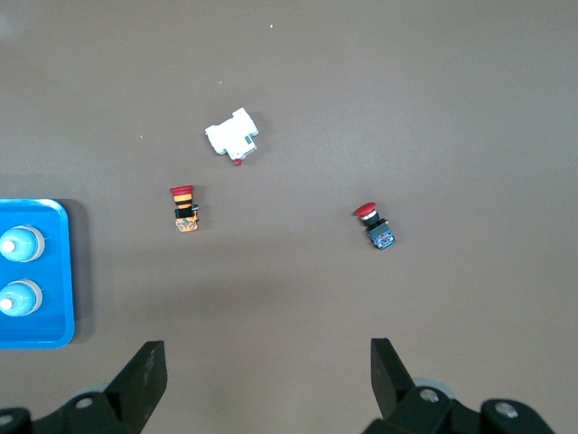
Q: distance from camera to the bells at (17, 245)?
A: 583 millimeters.
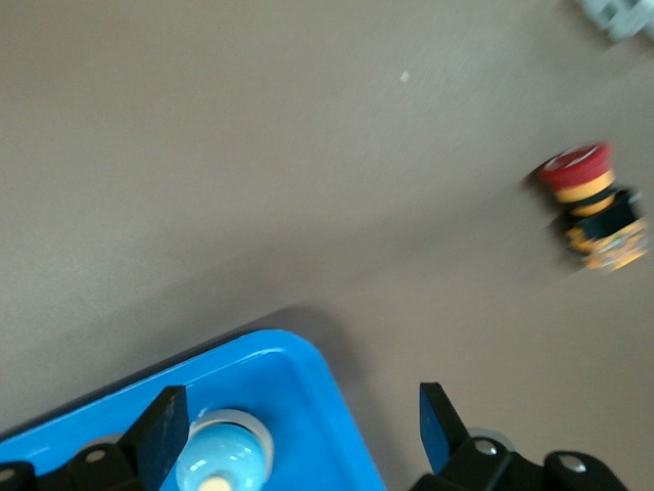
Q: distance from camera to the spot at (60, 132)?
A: 248 millimeters.
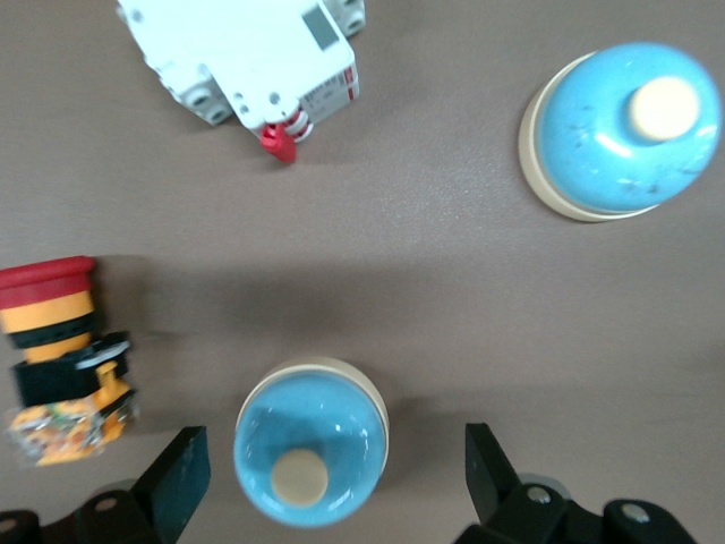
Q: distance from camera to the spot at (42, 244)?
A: 188 millimeters.
